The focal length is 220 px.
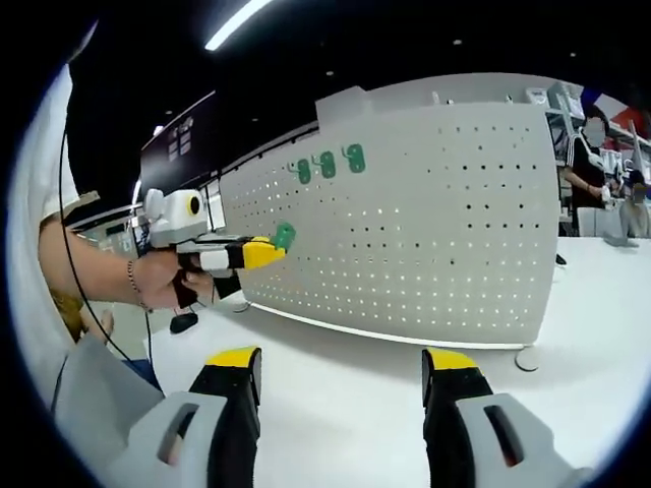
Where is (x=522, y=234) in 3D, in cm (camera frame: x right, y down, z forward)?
(24.5, -2.1, 20.8)

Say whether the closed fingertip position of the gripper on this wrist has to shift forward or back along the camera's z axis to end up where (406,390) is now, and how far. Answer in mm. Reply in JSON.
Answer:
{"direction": "forward", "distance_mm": 114}

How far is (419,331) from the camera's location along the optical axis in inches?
13.05

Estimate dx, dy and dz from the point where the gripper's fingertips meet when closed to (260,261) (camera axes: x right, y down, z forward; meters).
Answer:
(-0.096, -0.042, 0.099)

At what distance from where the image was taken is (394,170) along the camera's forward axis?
11.09 inches

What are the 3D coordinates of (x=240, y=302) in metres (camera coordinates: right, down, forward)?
(-0.310, 0.167, 0.623)

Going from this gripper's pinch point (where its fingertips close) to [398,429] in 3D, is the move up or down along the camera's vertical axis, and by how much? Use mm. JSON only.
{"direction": "down", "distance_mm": 159}

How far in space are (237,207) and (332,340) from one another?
1.266ft

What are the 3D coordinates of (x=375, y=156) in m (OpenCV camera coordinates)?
(0.055, -0.137, 0.288)

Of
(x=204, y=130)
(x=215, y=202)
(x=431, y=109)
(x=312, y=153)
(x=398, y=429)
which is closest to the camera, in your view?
(x=398, y=429)

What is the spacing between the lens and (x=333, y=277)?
1.290ft

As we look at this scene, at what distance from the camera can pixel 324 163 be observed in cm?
33.4

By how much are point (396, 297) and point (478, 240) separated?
0.159m

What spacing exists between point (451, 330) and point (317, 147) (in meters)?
0.376

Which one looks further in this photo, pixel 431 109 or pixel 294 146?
pixel 294 146

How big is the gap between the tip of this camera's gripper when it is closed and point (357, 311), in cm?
26.6

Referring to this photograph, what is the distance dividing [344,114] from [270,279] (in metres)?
2.904

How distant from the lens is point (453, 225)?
0.853 feet

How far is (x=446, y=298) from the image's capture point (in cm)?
29.2

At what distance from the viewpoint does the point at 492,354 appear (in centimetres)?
25.2

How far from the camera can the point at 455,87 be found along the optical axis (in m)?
1.812

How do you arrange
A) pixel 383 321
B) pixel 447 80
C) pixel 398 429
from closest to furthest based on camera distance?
pixel 398 429 → pixel 383 321 → pixel 447 80

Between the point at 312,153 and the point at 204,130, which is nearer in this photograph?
the point at 312,153

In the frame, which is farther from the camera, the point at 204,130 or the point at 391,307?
the point at 204,130

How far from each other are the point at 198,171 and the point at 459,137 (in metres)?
0.786

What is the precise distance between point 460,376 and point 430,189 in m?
0.251

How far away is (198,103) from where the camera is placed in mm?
557
